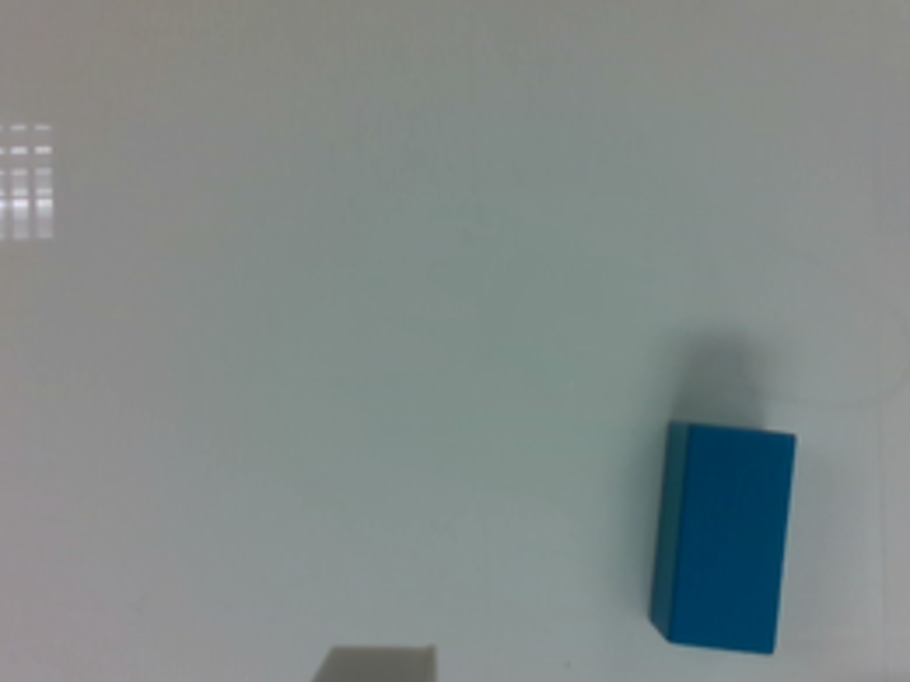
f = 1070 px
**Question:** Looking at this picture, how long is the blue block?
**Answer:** 5.9 cm

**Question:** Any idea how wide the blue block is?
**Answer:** 3.5 cm

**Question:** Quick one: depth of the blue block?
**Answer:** 29.2 cm

